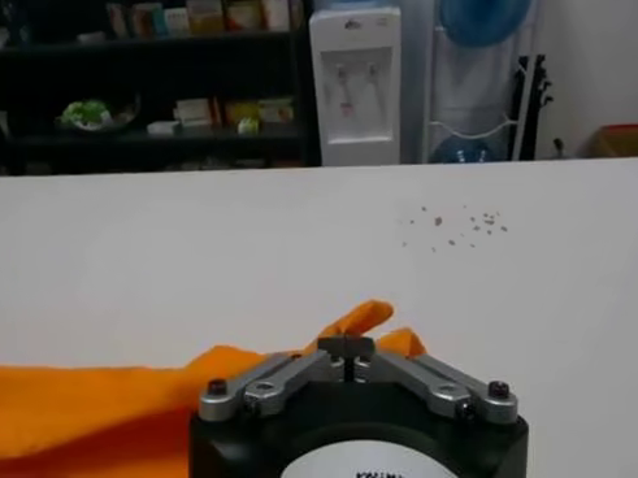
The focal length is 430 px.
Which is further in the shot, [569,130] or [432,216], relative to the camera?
[569,130]

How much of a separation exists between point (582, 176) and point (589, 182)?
0.02m

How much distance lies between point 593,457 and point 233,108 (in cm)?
185.2

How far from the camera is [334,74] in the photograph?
1.48 m

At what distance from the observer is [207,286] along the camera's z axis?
0.42 metres

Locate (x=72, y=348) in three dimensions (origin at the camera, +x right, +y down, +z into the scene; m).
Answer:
(-0.216, 0.096, 0.372)

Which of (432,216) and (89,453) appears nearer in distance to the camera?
(89,453)

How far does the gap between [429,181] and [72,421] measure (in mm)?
463

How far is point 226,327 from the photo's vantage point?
376 millimetres

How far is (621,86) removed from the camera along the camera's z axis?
1.69 metres

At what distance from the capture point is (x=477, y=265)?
0.41 m

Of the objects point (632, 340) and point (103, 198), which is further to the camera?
point (103, 198)

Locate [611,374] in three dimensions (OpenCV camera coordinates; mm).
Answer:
(208, 96, 298)

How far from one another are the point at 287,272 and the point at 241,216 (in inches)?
5.39

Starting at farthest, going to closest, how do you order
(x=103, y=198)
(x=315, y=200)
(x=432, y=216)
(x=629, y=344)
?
1. (x=103, y=198)
2. (x=315, y=200)
3. (x=432, y=216)
4. (x=629, y=344)

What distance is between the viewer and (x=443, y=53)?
67.78 inches

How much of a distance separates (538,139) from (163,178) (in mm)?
1733

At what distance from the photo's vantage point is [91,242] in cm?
52.0

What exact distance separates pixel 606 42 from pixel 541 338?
179.0 centimetres

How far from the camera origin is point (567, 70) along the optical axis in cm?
168.7

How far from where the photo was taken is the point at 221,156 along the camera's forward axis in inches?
78.63

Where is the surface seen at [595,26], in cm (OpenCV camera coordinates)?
(104.8, -80.4, 159.0)

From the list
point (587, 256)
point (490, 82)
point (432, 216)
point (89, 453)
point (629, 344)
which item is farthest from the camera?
point (490, 82)
